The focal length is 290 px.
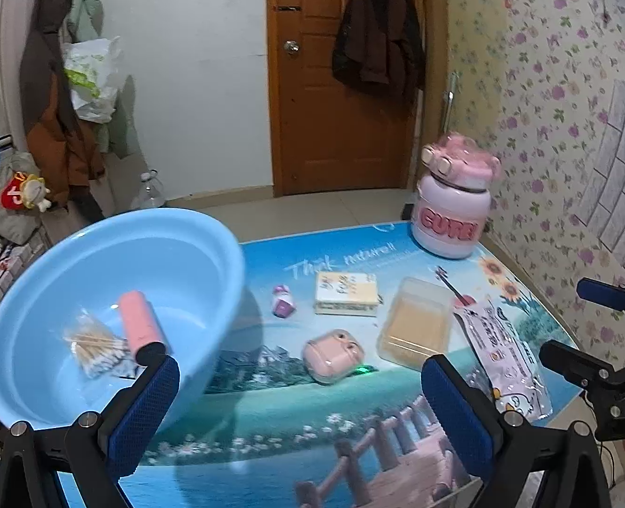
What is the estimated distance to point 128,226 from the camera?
0.891 ft

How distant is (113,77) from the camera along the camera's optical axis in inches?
30.67

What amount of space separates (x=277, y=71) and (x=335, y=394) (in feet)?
5.035

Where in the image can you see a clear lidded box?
(416, 328)

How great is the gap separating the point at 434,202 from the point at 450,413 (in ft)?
1.023

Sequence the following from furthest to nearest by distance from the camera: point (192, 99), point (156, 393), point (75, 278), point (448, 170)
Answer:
point (192, 99) → point (448, 170) → point (75, 278) → point (156, 393)

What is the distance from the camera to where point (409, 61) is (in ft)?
3.976

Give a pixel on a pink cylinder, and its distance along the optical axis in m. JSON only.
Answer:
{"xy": [142, 321], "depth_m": 0.234}

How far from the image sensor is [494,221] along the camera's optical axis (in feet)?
4.106

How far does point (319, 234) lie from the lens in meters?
0.417

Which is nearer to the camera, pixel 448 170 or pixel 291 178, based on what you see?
pixel 448 170

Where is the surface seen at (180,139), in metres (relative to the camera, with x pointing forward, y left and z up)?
(1.385, 0.714, 0.638)

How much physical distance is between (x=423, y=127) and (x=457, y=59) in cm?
50.3

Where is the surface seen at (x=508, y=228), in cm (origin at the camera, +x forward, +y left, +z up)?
(116.4, -94.8, 13.6)

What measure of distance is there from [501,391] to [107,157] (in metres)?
1.822

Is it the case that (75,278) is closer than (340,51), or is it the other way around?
(75,278)

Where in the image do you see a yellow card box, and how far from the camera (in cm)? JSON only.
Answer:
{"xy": [346, 293], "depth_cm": 28.5}

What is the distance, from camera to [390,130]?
163.6 cm

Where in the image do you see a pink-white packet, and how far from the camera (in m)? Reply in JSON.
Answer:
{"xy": [501, 354], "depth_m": 0.227}

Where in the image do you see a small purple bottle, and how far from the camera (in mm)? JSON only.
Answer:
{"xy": [283, 301], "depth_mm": 278}

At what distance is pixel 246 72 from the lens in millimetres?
1265

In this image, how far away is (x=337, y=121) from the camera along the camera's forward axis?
5.042ft

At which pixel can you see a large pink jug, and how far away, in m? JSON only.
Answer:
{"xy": [456, 201], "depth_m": 0.323}
